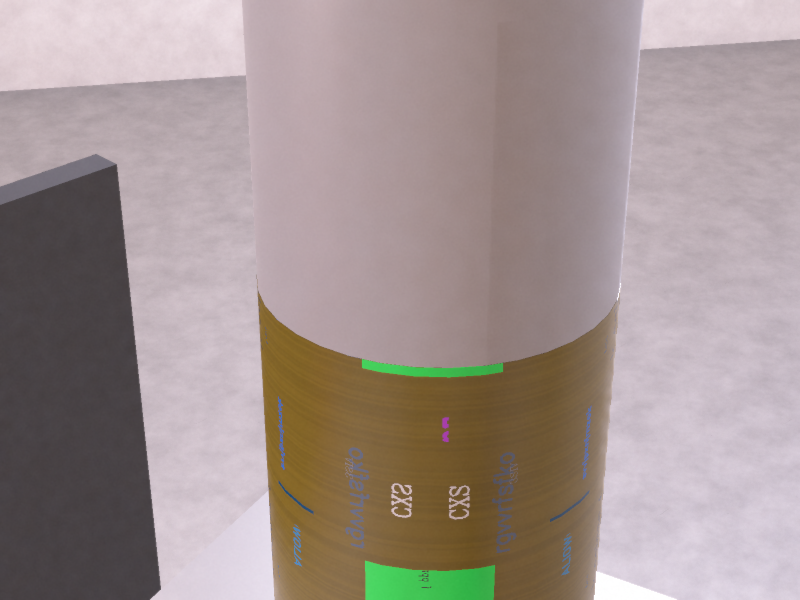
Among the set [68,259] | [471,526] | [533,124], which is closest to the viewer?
[533,124]

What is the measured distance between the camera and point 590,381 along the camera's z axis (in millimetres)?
338

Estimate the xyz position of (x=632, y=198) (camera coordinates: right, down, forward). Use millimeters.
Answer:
(501, -219, 3140)

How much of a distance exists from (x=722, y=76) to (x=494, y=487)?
359.7 centimetres

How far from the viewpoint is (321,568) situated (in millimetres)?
357

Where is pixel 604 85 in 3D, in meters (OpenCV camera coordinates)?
(0.042, -0.044, 0.301)

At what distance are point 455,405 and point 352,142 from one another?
0.065 m

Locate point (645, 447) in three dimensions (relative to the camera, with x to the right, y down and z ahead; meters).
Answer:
(0.393, 0.236, 2.331)

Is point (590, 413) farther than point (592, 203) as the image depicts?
Yes

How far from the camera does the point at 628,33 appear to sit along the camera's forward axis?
303mm

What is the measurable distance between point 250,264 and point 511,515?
255.9cm

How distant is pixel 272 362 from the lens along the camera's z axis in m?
0.345

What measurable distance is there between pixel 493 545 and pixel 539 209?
8.6 centimetres

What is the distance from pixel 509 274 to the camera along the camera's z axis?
1.010ft

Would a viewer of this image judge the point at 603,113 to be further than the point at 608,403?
No

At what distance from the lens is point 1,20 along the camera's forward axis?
142.00 inches

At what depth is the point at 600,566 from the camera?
6.811ft

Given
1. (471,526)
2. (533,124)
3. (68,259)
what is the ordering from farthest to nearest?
(68,259), (471,526), (533,124)

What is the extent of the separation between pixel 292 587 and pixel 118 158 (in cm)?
304.3

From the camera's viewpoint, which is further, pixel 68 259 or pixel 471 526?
pixel 68 259

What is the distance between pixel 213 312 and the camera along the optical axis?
8.891ft

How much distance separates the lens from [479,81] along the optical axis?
28.5cm

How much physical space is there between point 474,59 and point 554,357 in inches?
2.97
